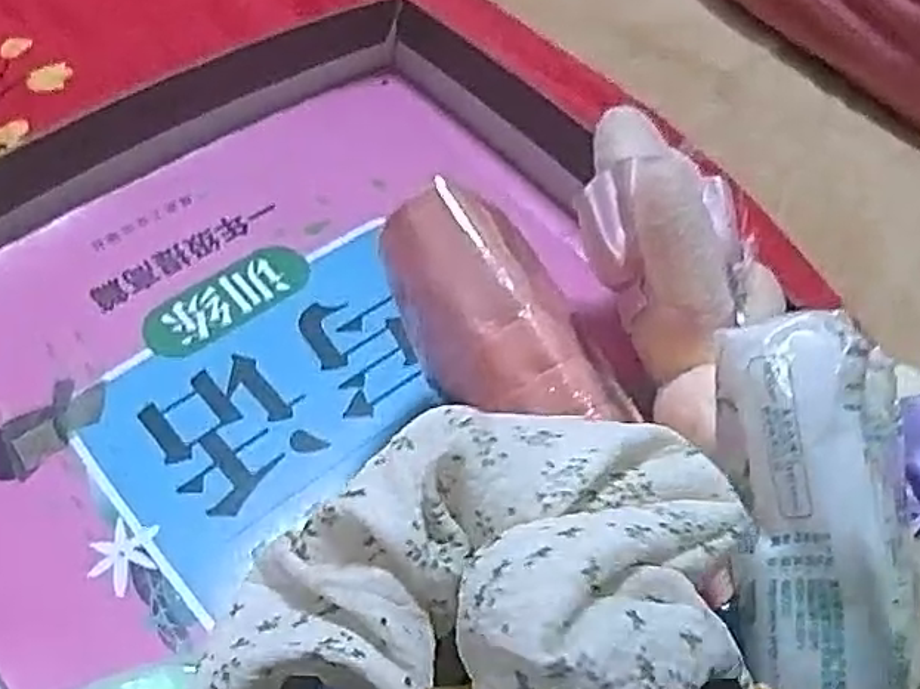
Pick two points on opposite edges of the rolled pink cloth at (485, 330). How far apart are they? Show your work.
Physical size ≈ 2.8 cm
Edge pixels: (428, 367), (556, 287)
Apparent size = √((556 − 428)² + (367 − 287)²) = 151 px
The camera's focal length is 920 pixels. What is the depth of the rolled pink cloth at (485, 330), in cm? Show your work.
Distance from the camera = focal length × physical size / apparent size = 920 × 2.8 / 151 = 17.1 cm
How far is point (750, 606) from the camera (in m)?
0.141
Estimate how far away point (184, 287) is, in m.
0.237
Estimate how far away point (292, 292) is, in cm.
24.4
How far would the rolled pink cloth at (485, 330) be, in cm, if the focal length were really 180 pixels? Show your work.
Distance from the camera = focal length × physical size / apparent size = 180 × 2.8 / 151 = 3.3 cm
